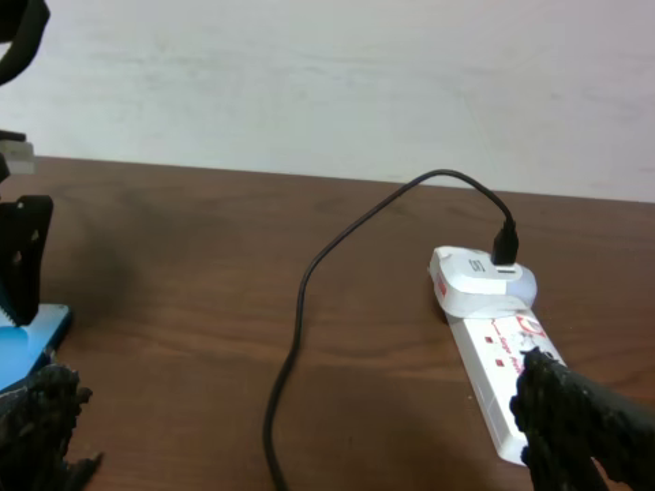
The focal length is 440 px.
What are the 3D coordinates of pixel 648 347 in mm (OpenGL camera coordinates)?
(256, -81, -378)

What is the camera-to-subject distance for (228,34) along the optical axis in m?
0.518

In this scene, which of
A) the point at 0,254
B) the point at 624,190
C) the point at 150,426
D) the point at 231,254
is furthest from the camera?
the point at 624,190

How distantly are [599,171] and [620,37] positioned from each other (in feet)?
0.542

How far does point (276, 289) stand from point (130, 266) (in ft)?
0.471

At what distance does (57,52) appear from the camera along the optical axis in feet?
1.710

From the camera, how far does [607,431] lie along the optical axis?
71 millimetres

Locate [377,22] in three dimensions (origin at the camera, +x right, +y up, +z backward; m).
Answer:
(0.057, 0.258, -0.517)

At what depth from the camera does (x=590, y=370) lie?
0.349m

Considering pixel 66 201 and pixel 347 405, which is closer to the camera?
pixel 347 405

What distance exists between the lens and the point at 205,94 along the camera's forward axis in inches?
21.77

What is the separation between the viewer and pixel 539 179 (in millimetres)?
625

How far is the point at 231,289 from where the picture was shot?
1.277ft

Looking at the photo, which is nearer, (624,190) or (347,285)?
(347,285)

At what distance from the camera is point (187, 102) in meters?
0.557

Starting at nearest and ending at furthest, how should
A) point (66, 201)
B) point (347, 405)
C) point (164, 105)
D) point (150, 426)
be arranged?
point (150, 426), point (347, 405), point (66, 201), point (164, 105)

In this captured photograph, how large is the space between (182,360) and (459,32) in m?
0.470

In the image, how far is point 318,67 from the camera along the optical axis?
540 millimetres

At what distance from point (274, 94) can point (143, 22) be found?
0.177 m

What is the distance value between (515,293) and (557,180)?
0.345 m

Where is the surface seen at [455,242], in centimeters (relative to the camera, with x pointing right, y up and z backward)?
(13.7, 0.4, -49.4)

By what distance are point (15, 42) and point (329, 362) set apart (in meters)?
0.277
